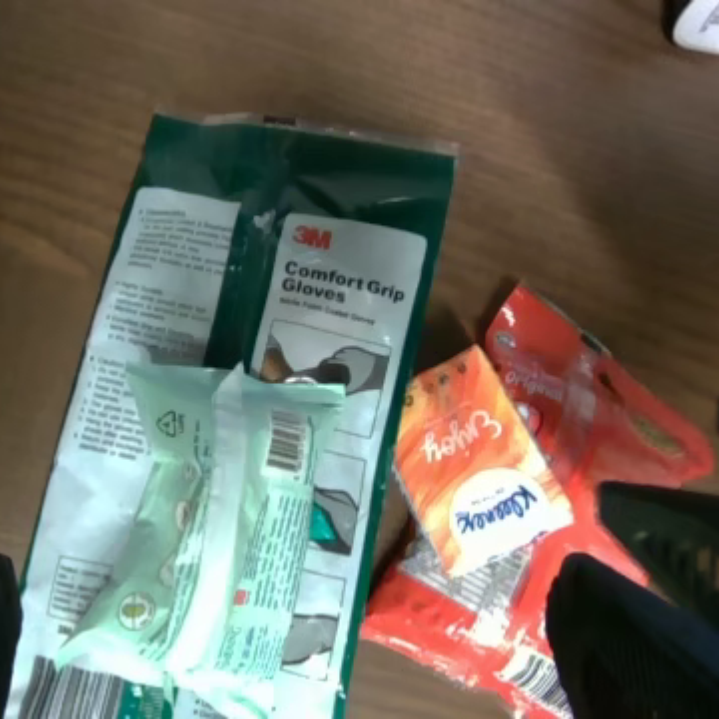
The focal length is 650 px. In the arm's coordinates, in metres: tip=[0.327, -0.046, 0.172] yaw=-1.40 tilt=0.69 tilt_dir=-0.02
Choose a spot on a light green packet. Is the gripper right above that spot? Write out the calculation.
Light green packet: pixel (186, 620)
Where the gripper would land: (214, 542)
Offset right in the picture ≈ -0.009 m
Offset up in the picture ≈ -0.026 m
Picture right, in the arm's axes = (cos(yaw), sin(yaw)) = (cos(-1.40), sin(-1.40)) = (0.170, -0.985)
Picture up, in the arm's axes = (-sin(yaw), cos(yaw)) = (0.985, 0.170)
Move = offset right · picture right + offset up · picture up = -0.009 · (0.170, -0.985) + (-0.026) · (0.985, 0.170) = (-0.027, 0.004) m
New position = tip + move = (0.327, -0.046) + (-0.027, 0.004) = (0.300, -0.042) m
Length of the move = √((-0.027)² + 0.004²) = 0.027 m
Lined up (within 0.02 m)? 0.027 ≥ 0.02, so no
